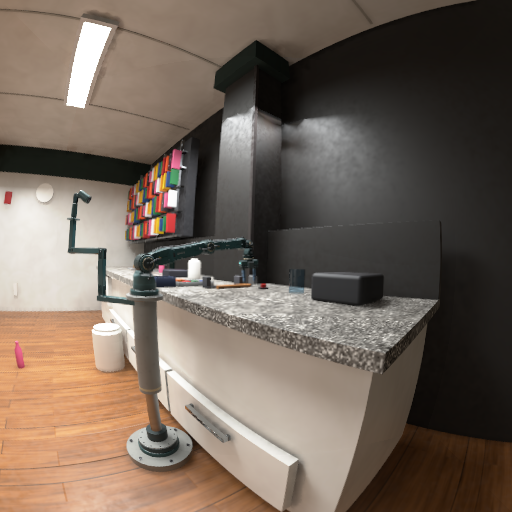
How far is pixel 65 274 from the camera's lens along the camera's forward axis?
3840mm

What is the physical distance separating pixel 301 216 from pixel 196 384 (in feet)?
4.855

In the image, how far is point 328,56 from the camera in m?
1.784

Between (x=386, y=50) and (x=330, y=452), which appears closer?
(x=330, y=452)

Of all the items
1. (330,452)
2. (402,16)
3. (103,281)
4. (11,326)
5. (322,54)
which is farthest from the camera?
(11,326)

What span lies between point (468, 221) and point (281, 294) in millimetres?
1190

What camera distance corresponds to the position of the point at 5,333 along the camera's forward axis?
2.082 metres

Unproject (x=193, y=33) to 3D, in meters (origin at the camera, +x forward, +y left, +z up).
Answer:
(1.618, 0.562, 2.000)

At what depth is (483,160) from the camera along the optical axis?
3.258 ft

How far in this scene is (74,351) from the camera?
219.7 centimetres

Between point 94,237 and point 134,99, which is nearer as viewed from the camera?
point 134,99

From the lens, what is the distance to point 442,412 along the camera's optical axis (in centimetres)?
108.7

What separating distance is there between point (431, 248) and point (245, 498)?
1.516 meters

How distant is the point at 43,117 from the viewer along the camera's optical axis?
2.438 m

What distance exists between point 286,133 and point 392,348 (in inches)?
85.43

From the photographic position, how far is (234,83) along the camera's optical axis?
2.110m

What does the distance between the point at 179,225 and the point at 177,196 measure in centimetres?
36.0

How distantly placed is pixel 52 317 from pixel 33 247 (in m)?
1.354

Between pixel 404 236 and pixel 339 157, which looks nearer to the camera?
pixel 404 236

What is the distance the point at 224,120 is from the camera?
2188 millimetres

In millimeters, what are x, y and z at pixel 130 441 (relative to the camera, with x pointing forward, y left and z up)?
(1033, 702, -1037)

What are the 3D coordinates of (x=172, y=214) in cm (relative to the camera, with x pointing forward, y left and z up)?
(288.4, 99.2, 49.3)

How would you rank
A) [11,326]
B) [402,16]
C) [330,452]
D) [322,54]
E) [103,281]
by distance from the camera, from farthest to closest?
[11,326] → [322,54] → [402,16] → [103,281] → [330,452]
